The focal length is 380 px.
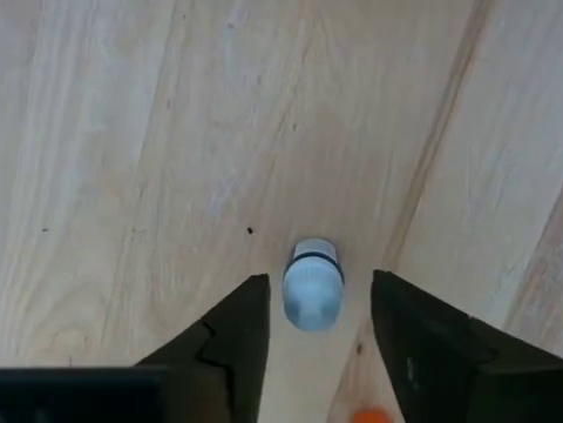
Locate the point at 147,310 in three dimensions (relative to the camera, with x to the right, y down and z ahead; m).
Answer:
(-0.050, 0.037, 0.142)

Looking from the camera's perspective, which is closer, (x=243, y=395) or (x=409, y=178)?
(x=243, y=395)

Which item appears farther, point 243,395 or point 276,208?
point 276,208

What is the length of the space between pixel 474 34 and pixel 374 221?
0.215 feet

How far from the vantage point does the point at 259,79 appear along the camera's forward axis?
4.94 inches

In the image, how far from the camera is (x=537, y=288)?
12.6 cm

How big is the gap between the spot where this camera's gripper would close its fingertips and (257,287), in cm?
2.3

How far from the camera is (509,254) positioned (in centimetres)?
12.5

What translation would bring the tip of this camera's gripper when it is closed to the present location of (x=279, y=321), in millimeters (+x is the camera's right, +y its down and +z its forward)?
(-11, 20, 28)

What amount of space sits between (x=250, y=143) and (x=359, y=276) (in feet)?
0.194

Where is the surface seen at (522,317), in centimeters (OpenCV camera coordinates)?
(8.2, 3.6, 12.8)

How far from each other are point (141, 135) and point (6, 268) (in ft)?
0.251

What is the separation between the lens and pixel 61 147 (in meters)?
0.136

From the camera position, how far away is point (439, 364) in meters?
0.068

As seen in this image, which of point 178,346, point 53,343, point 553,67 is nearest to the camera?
point 178,346

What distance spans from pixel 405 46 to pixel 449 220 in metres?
0.058

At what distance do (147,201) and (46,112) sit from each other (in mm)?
48

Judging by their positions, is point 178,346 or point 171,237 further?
point 171,237

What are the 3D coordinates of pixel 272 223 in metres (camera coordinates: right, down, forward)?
(-0.003, 0.004, 0.132)

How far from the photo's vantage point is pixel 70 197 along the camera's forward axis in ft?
0.454

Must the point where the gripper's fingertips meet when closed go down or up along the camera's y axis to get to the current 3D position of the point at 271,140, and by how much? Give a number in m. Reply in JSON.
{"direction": "up", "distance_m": 0.044}

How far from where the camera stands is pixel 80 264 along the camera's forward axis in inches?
5.59

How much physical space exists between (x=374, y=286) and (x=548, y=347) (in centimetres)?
7.7

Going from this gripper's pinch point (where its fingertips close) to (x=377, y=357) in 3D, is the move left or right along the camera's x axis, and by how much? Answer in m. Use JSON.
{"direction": "right", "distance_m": 0.024}

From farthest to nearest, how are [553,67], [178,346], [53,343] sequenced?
[53,343], [553,67], [178,346]

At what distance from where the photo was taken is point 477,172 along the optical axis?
0.123 metres

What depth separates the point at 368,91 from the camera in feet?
0.402
